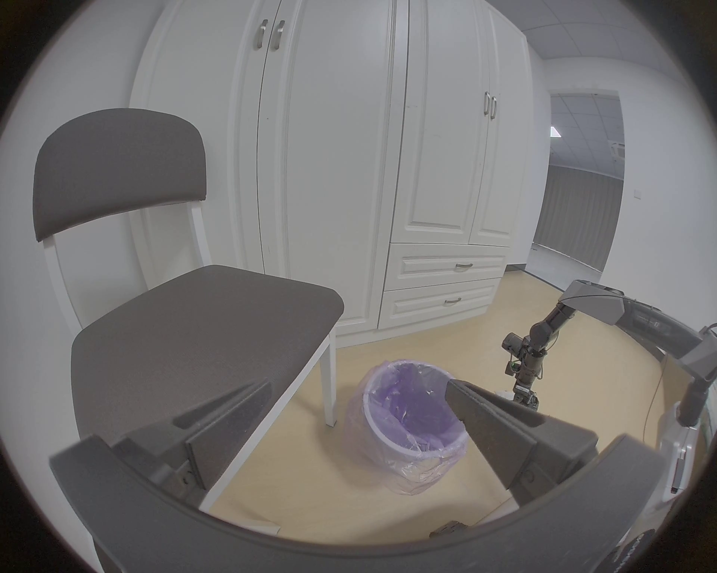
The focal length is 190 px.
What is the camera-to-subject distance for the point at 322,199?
0.50 meters

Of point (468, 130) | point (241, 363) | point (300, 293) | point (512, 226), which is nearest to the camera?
point (241, 363)

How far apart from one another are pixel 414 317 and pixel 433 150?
66.3 cm

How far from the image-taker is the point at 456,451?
0.25 metres

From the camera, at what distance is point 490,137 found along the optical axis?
21.76 inches

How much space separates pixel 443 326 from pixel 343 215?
773 mm

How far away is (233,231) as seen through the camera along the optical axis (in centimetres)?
44.9

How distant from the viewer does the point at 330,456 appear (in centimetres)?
40.8

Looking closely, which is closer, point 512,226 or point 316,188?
point 316,188

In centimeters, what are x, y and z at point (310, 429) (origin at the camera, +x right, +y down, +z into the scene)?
(-13.8, 40.7, 47.0)

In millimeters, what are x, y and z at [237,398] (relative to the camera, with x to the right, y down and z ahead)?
(-50, 46, 65)

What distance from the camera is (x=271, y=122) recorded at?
1.174 feet

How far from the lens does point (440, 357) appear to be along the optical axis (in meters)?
0.77

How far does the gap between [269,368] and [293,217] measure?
16.94 inches

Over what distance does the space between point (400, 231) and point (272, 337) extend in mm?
537

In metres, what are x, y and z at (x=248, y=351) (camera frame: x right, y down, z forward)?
(-0.114, 0.067, 0.180)

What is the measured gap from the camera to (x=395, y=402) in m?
0.45

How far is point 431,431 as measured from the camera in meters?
0.38

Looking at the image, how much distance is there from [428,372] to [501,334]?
31.31 inches

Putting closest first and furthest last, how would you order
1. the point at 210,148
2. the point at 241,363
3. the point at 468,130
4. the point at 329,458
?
the point at 241,363 → the point at 210,148 → the point at 329,458 → the point at 468,130

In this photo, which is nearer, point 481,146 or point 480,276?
point 481,146

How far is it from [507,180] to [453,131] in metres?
0.40

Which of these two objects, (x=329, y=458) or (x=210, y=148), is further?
(x=329, y=458)
